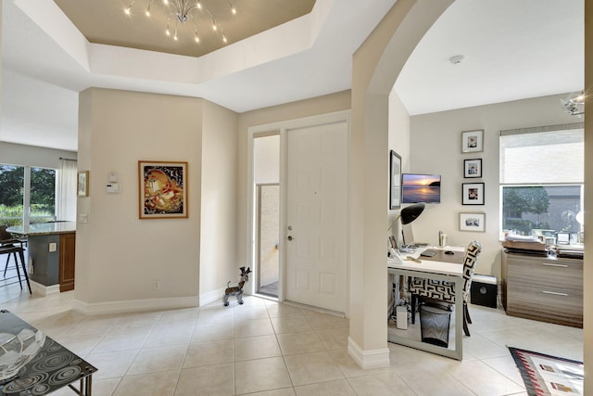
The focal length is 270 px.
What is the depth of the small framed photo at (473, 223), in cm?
385.5
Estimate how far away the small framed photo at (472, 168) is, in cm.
386.3
